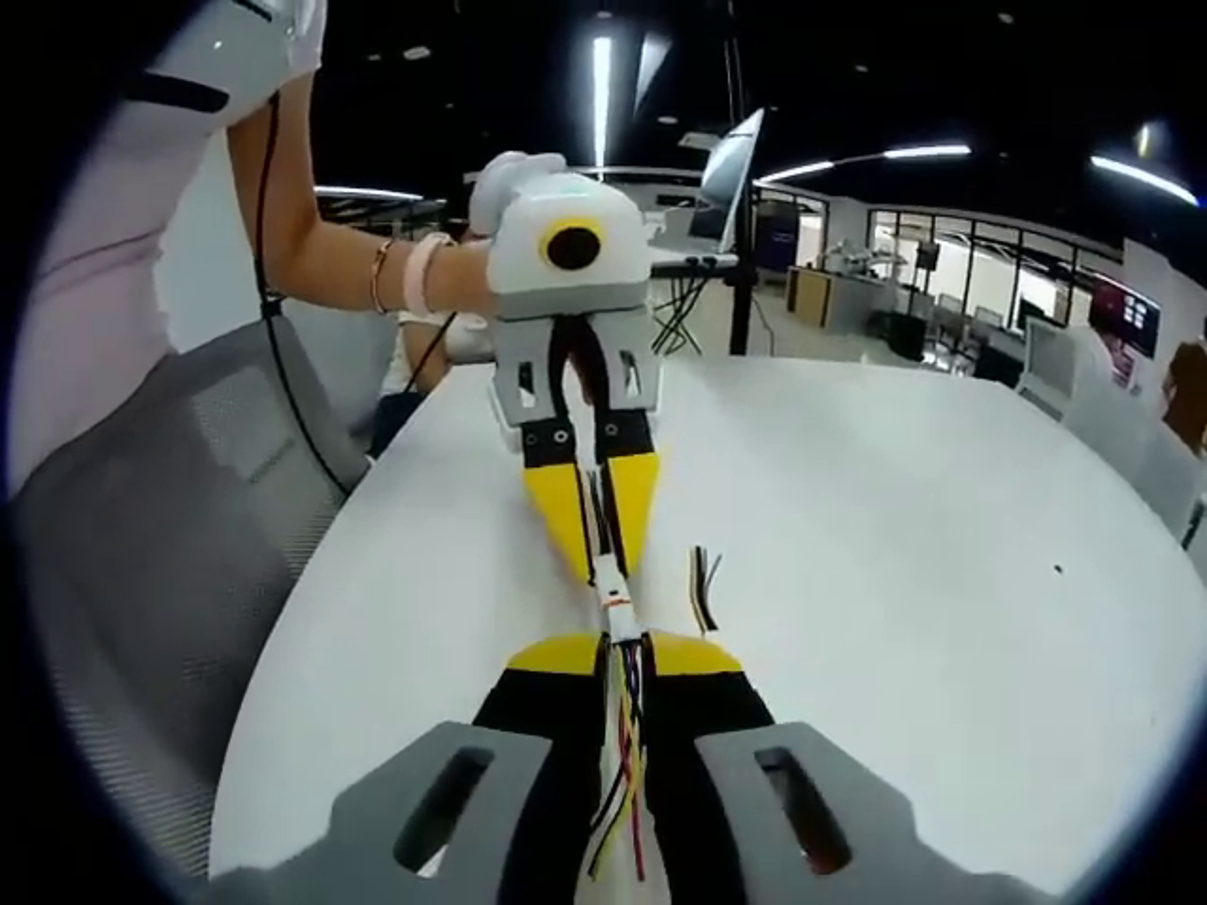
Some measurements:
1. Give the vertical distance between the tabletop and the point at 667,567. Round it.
Its height is 0cm.
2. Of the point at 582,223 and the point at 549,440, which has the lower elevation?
It's the point at 549,440.
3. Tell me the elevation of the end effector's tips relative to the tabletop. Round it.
The drop is 6cm.
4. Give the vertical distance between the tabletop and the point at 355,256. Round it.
It's 19cm up.
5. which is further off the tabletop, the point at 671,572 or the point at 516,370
The point at 516,370 is higher.
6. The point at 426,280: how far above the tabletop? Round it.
Its height is 16cm.
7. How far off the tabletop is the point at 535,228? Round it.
Its height is 18cm.
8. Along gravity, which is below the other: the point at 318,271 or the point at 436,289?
It's the point at 436,289.
